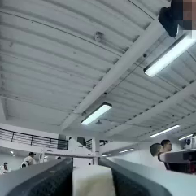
Say whether the spot at (66, 81) is located less than 3.9 m from the camera that shot this. Yes or no?

Yes

Please report the distance between the lens and the spot at (6, 111). I need it in m. Answer in a sentence.

Along the camera's viewing axis, the spot at (6, 111) is 3.02 m out.

What's the distance between the spot at (6, 111) and the spot at (33, 114)? I need it in m. Answer in a sentence.

The distance of the spot at (6, 111) from the spot at (33, 114) is about 0.85 m.

Seen from the camera, which is farther off, the spot at (51, 71) or the spot at (33, 114)? Answer in a sentence.

Comparing the spot at (51, 71) with the spot at (33, 114), the object at greater depth is the spot at (33, 114).

From where this photo was taken, how far away is the spot at (7, 90)? I need it in m. Answer in a sentence.

Seen from the camera, the spot at (7, 90) lies at a depth of 2.41 m.

distance from camera to the spot at (13, 83)? I need it in m. Answer in a sentence.

In camera coordinates, the spot at (13, 83) has a depth of 2.23 m.

Let me know the depth of the spot at (22, 117). I need it in m. Answer in a sentence.

The camera sees the spot at (22, 117) at a depth of 3.64 m.

